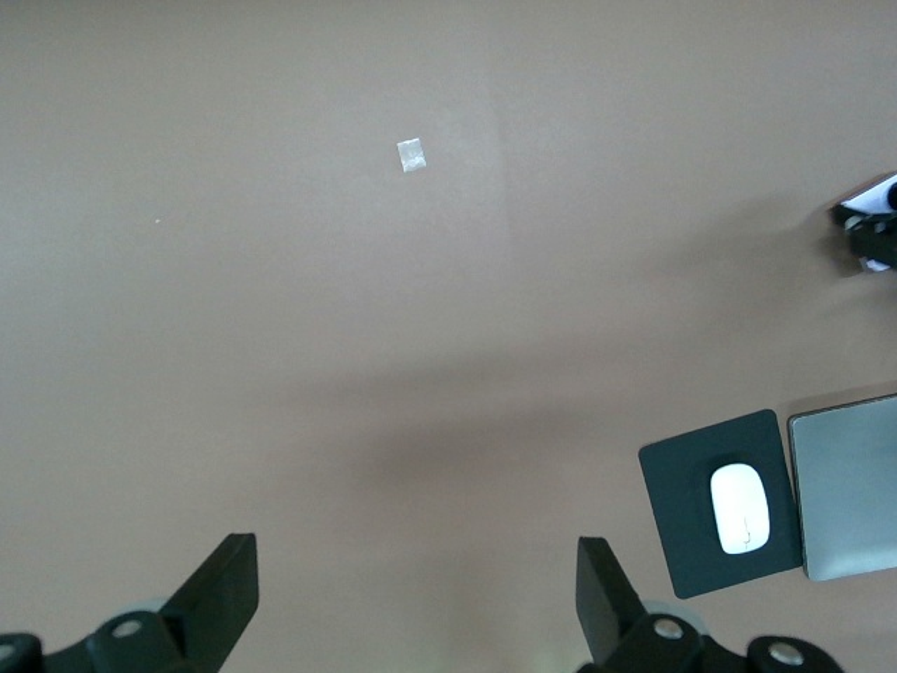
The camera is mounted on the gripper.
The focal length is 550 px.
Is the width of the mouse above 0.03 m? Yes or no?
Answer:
Yes.
